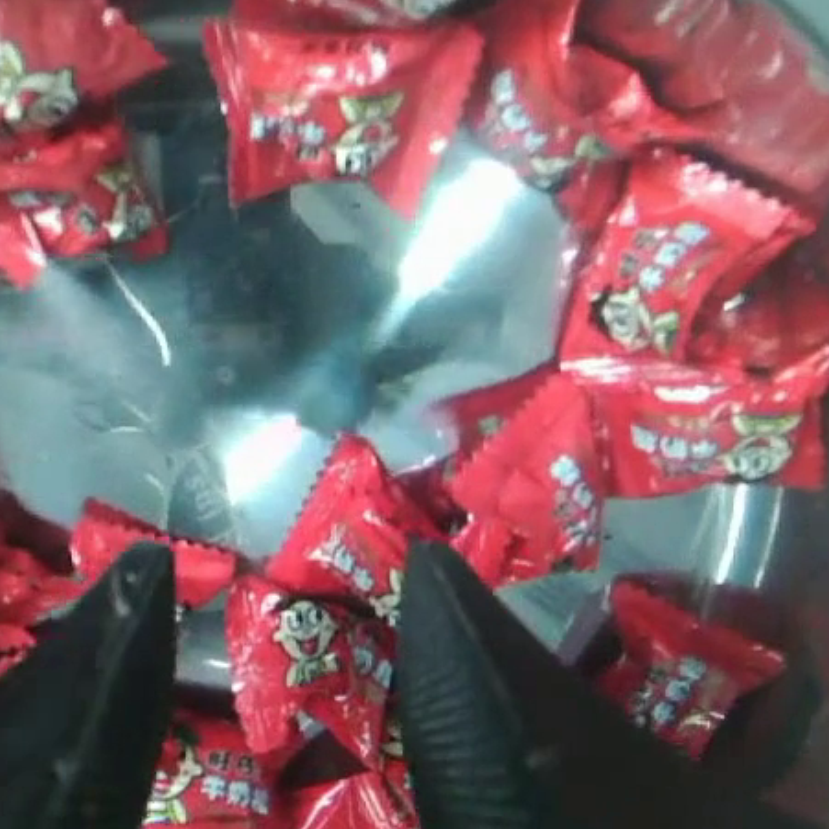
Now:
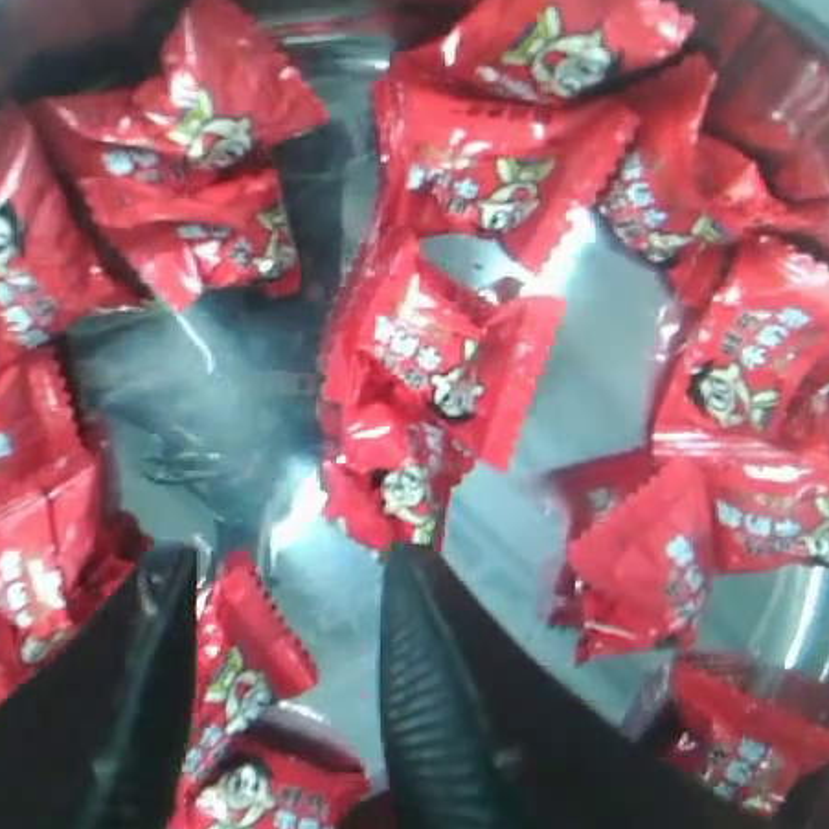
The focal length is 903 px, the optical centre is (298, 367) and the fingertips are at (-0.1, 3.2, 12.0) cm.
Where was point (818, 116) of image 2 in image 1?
[700, 18]
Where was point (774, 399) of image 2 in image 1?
[676, 320]
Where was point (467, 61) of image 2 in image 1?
out of view
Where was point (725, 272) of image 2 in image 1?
[620, 191]
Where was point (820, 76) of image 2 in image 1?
out of view
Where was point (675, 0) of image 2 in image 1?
out of view
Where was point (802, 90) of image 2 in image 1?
out of view
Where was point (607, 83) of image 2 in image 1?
[462, 1]
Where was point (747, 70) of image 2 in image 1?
out of view
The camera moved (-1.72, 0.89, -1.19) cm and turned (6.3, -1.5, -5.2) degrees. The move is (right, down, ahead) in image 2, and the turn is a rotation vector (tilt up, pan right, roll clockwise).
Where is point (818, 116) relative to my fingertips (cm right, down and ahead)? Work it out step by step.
Match in image 1: (700, 18)
Lens distortion: small
Without the rotation = (700, 18) rotated by (-6.3, 1.5, 5.2) degrees = (740, 162)
Shift in x = 740 - 818 = -78 px
Pixels from centre = 740 - 298 = 442 px
Depth = (focal length * move right - pixels from centre * move ahead) / shift = (903 * (-1.72) - 442 * (-1.19)) / (-78) = (-1553.16 - (-525.98)) / (-78) = -1027.18 / (-78) = 13.2 cm
Right of the camera: about 7.5 cm
Down from the camera: about -3.6 cm
Offset = (right, down, depth) - fingertips = (7.5, -3.6, 13.2) - (-0.1, 3.2, 12.0) = (7.6, -6.8, 1.2) cm
Between the fingers? no
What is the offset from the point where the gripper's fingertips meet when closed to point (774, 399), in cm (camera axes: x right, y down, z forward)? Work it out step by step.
Match in image 1: (676, 320)
Lens distortion: small
Without the rotation = (676, 320) rotated by (-6.3, 1.5, 5.2) degrees = (703, 455)
Shift in x = 703 - 774 = -71 px
Pixels from centre = 703 - 298 = 405 px
Depth = (focal length * move right - pixels from centre * move ahead) / shift = (903 * (-1.72) - 405 * (-1.19)) / (-71) = (-1553.16 - (-481.95)) / (-71) = -1071.21 / (-71) = 15.1 cm
Right of the camera = (x - centre x) * depth / focal length = (774 - 298) * 15.1 / 903 = 8.0 cm
Down from the camera = (y - centre y) * depth / focal length = (399 - 367) * 15.1 / 903 = 0.5 cm
Offset = (right, down, depth) - fingertips = (8.0, 0.5, 15.1) - (-0.1, 3.2, 12.0) = (8.1, -2.7, 3.1) cm
Between the fingers? no
